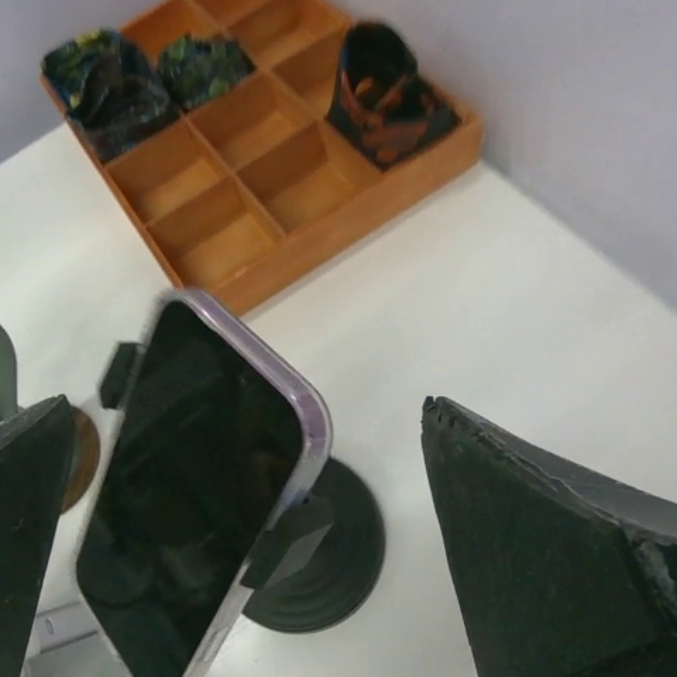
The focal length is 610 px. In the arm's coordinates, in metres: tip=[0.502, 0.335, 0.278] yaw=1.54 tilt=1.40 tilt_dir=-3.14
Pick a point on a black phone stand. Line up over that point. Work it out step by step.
Black phone stand: at (323, 598)
Spot straight below the gripper: (264, 441)
Gap right in the image ≈ -0.011 m (measured in the arm's xy plane; from this camera angle, the point appears right of the landing spot)
Gap up in the image ≈ -0.015 m
Image right, in the arm's axes = (cos(yaw), sin(yaw)) = (cos(1.54), sin(1.54)) = (0.031, 1.000)
Image up, in the arm's axes = (-sin(yaw), cos(yaw)) = (-1.000, 0.031)
Move = gap right · image right + gap up · image up = -0.011 · (0.031, 1.000) + (-0.015) · (-1.000, 0.031) = (0.015, -0.011) m
New position = tip + move = (0.502, 0.335) + (0.015, -0.011) = (0.517, 0.324) m
Length of the move = √(0.015² + (-0.011)²) = 0.019 m
Already lined up (within 0.02 m)? 0.019 < 0.02, so yes
